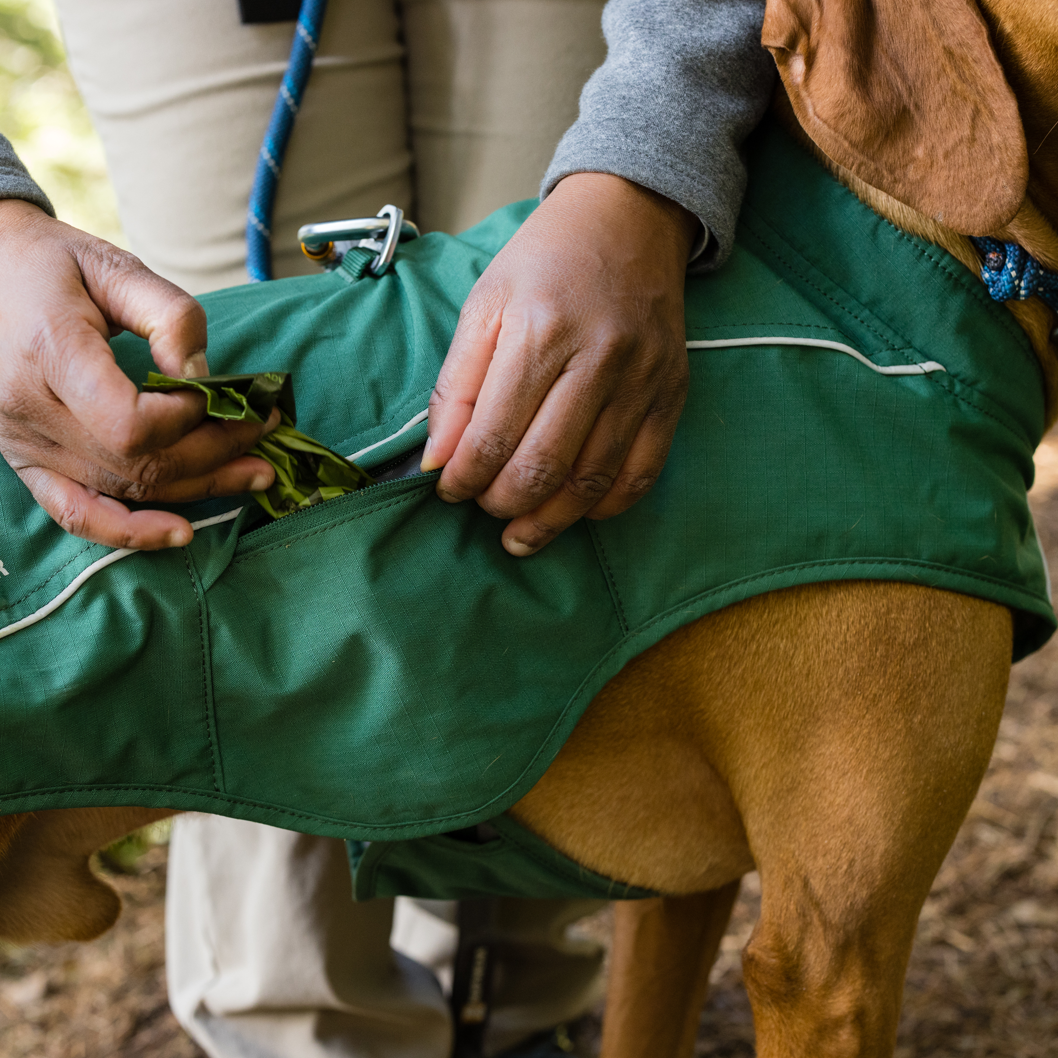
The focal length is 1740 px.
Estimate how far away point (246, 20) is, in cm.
95.6
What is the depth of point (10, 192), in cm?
76.0
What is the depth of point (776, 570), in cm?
78.1
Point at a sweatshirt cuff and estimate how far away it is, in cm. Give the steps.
Pixel: (656, 180)
Edge pixels: (563, 138), (734, 222)
Size in pixels = sqrt((734 - 563)^2 + (222 - 138)^2) = 191 px
Physical size: about 8.5 cm
Depth = focal length * physical size / size in pixels = 1740 * 8.5 / 191 = 77.4 cm
